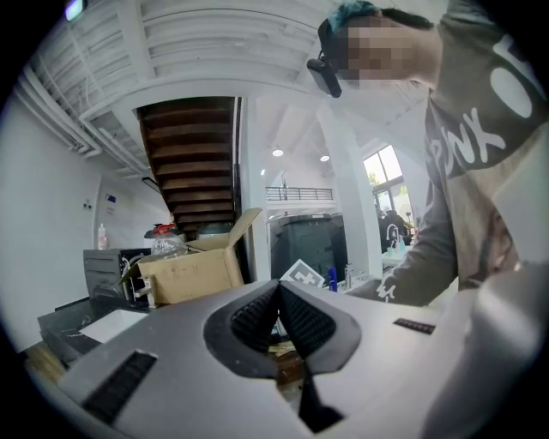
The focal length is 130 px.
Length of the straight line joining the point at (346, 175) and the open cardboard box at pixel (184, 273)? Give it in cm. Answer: about 142.0 cm
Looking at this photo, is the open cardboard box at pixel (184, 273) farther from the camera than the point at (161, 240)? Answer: nope
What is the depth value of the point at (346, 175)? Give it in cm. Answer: about 108.1 cm
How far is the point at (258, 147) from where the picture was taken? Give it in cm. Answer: about 104.5 cm
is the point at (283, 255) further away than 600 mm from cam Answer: yep
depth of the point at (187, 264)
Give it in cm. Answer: about 55.3 cm
